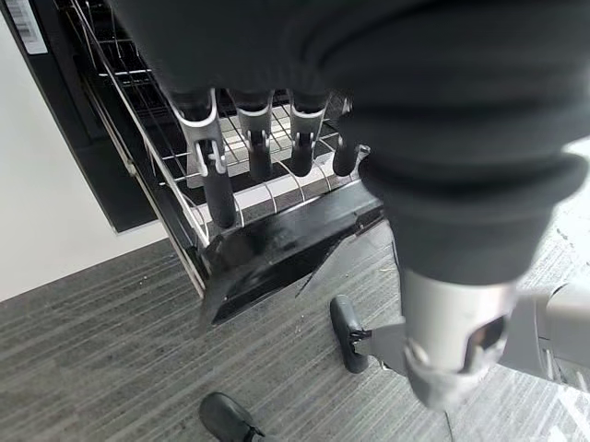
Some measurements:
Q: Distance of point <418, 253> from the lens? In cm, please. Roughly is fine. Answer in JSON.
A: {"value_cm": 7}
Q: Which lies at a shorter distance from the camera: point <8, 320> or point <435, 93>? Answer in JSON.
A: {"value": "point <435, 93>"}
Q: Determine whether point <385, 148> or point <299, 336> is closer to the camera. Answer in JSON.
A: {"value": "point <385, 148>"}
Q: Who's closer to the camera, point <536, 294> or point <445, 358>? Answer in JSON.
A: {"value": "point <445, 358>"}
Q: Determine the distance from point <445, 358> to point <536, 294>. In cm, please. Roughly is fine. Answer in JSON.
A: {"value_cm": 31}
